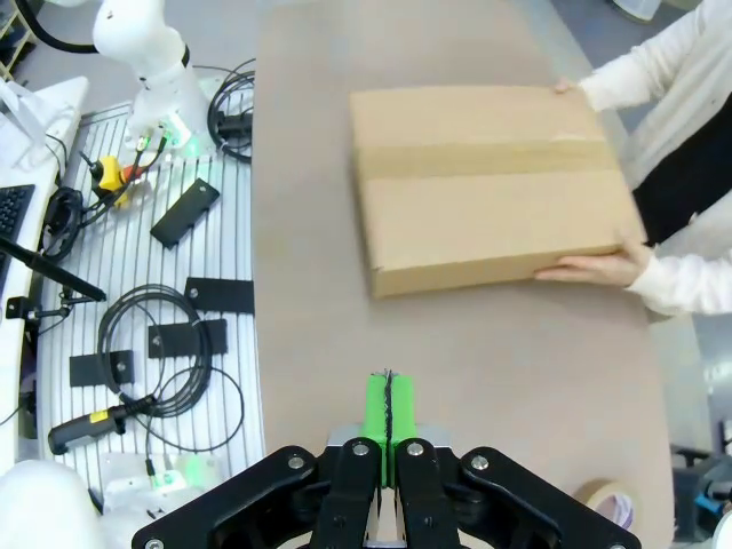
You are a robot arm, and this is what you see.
| depth gap the spot at 170,136 vs the spot at 265,211 (centimetres) | 16.2 |
| 3D dist the spot at 231,490 to the spot at 265,211 (centimetres) | 54.3 |
| the spot at 172,358 camera distance (centimetres) | 65.8 |
| camera-to-spot at 231,490 distance (centimetres) | 8.5 |
| the spot at 65,191 depth (from camera) (centimetres) | 69.8 |
| true distance the spot at 428,335 to the spot at 170,136 (centimetres) | 64.9 |
| camera range to the spot at 339,129 (centimetres) | 64.1 |
| depth at the spot at 428,335 (centimetres) | 54.2 |
